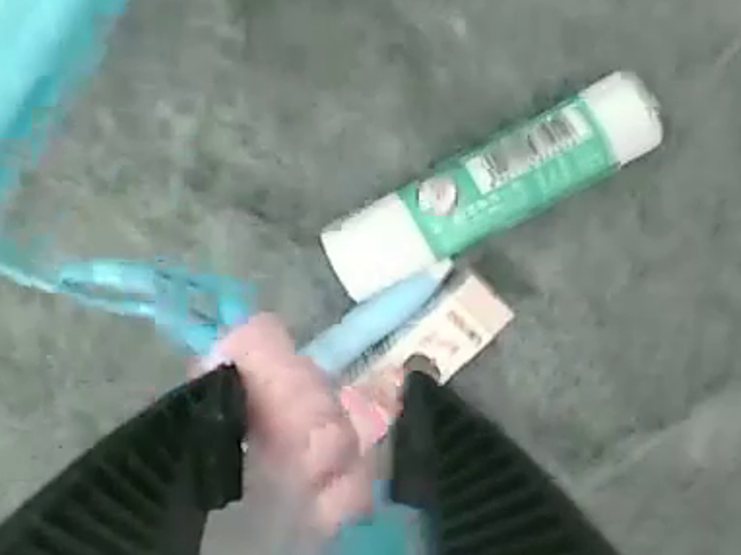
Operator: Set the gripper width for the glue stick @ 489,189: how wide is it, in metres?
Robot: 0.021 m
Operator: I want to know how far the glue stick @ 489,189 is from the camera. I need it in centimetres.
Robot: 20.8 cm
